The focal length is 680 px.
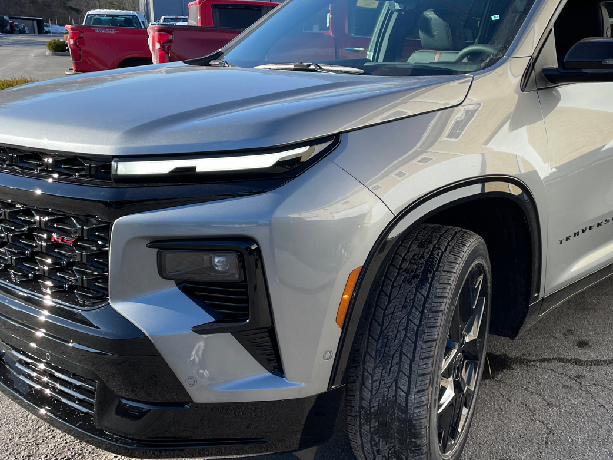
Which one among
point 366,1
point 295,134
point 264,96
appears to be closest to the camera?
point 295,134

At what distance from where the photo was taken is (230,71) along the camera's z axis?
103 inches

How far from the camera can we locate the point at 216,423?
1.79 meters

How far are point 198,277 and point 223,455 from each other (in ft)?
1.68

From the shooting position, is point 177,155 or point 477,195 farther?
point 477,195

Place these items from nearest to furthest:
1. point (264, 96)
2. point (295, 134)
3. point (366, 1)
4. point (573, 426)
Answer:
point (295, 134), point (264, 96), point (573, 426), point (366, 1)

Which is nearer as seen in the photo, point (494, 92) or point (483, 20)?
point (494, 92)

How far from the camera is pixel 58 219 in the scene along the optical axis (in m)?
1.85

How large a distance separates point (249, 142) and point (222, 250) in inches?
10.5

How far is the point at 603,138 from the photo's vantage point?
2530 millimetres

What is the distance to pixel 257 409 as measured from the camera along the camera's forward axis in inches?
69.6

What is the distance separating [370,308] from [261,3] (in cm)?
1330

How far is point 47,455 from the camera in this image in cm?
251

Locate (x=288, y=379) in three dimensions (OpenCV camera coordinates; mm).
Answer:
(-44, 377, 1745)

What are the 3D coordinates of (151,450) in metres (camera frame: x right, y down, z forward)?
(-0.40, 0.57, 1.81)

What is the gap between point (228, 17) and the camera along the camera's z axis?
13.8 m

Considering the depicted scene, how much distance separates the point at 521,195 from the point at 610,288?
2143 mm

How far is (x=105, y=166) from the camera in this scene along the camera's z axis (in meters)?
1.75

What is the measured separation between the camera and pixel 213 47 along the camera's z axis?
10.7 metres

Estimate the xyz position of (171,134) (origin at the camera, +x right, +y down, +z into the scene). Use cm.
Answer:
(-33, -23, 172)

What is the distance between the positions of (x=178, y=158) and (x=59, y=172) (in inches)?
14.4

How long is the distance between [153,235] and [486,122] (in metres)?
1.07

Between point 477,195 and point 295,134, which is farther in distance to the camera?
point 477,195
